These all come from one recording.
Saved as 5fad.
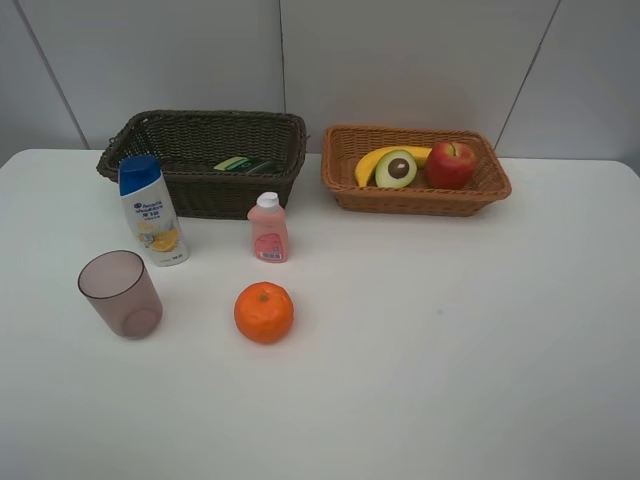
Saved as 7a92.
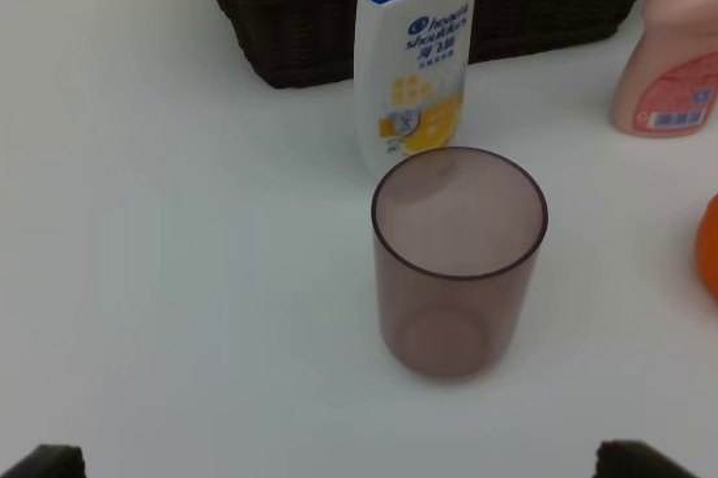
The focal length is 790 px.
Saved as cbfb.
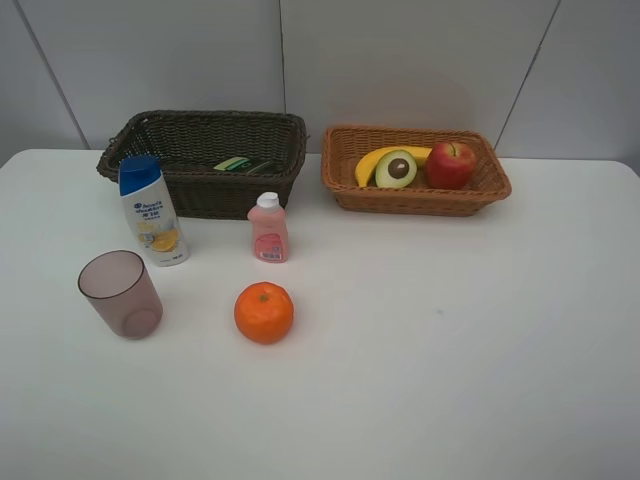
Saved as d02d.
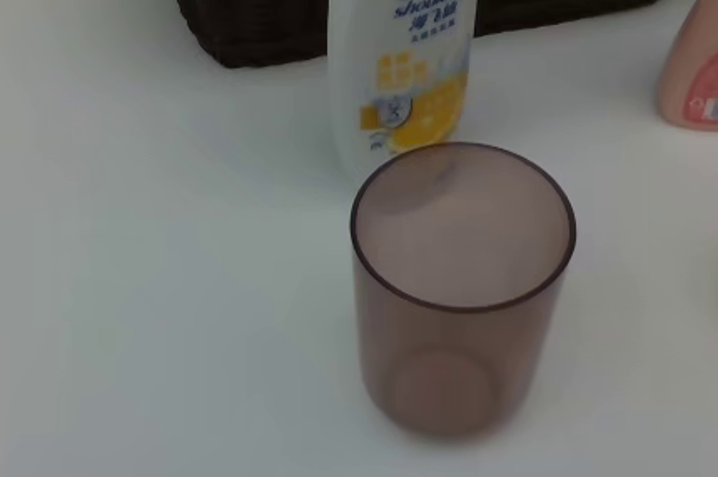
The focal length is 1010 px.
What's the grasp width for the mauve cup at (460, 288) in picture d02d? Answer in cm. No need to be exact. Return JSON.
{"estimate_cm": 7}

